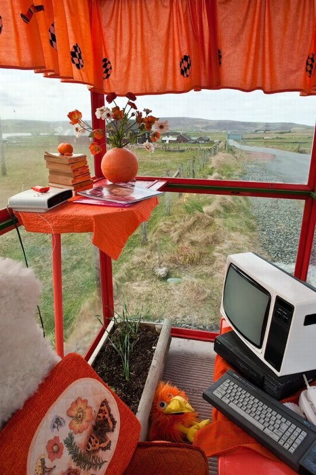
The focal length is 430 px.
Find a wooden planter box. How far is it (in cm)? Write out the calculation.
Pixel: (152, 371)
Opposite edges: (143, 440), (147, 322)
Span in the image = sqrt((147 - 143)^2 + (440 - 322)^2) = 118 px
Physical span ≈ 53.0 cm
Distance from the camera = focal length * physical span / span in the image = 430 * 53.0 / 118 = 193.1 cm
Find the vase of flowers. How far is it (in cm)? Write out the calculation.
Pixel: (120, 135)
Opposite edges: (118, 182), (127, 92)
Span in the image = sqrt((127 - 118)^2 + (182 - 92)^2) = 90 px
Physical span ≈ 36.7 cm
Distance from the camera = focal length * physical span / span in the image = 430 * 36.7 / 90 = 175.3 cm
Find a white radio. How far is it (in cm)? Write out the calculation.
Pixel: (39, 200)
Opposite edges: (8, 204), (72, 194)
Span in the image = sqrt((72 - 8)^2 + (204 - 194)^2) = 65 px
Physical span ≈ 21.1 cm
Distance from the camera = focal length * physical span / span in the image = 430 * 21.1 / 65 = 139.6 cm
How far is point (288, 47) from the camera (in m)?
1.757
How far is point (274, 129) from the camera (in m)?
2.017
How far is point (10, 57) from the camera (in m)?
1.296
